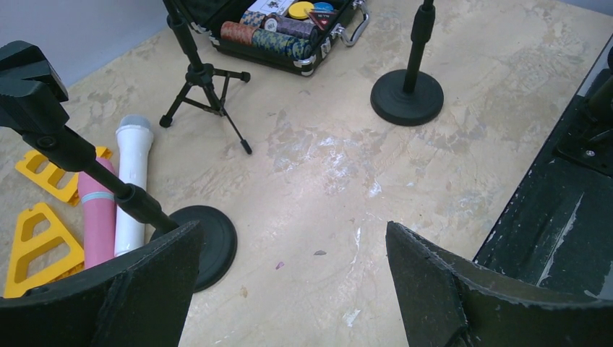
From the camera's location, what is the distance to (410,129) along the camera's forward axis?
0.459 m

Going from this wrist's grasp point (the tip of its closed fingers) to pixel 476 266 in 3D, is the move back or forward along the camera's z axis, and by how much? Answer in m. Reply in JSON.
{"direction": "back", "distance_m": 0.055}

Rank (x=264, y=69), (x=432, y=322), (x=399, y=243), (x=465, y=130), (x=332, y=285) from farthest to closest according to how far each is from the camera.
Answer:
(x=264, y=69)
(x=465, y=130)
(x=332, y=285)
(x=399, y=243)
(x=432, y=322)

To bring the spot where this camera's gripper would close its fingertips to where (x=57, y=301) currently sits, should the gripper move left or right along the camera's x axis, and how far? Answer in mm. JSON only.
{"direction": "left", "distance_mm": 43}

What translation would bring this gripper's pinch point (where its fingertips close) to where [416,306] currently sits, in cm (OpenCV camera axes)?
(4.5, 2.1, -4.0)

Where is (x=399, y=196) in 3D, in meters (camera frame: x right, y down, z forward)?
(0.114, 0.026, 0.403)

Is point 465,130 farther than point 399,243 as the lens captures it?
Yes

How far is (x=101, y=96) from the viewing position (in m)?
0.549

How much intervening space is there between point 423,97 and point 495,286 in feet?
1.443

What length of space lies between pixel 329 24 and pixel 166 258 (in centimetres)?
53.2

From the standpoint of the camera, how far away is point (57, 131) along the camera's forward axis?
0.187 metres

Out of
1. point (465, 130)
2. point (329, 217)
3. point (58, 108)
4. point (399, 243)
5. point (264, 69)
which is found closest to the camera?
point (399, 243)

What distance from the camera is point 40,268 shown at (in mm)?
388

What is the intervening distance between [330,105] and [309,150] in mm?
94

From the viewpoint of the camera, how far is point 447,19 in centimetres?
58.6

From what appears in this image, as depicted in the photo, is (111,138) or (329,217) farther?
(111,138)

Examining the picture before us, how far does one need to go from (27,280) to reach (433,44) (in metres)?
0.689

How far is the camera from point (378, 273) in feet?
1.164

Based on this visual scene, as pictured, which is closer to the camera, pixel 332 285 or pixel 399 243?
pixel 399 243

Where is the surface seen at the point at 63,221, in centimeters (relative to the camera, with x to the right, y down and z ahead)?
(-33.8, 6.2, 41.8)

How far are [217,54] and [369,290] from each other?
1.621ft

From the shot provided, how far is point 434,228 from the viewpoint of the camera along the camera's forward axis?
0.377 m

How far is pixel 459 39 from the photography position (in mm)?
554

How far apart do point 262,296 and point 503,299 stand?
0.325 m

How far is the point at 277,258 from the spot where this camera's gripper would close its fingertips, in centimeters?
23.8

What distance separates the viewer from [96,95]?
1.810 ft

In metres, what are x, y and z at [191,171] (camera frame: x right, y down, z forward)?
(-0.173, -0.007, 0.449)
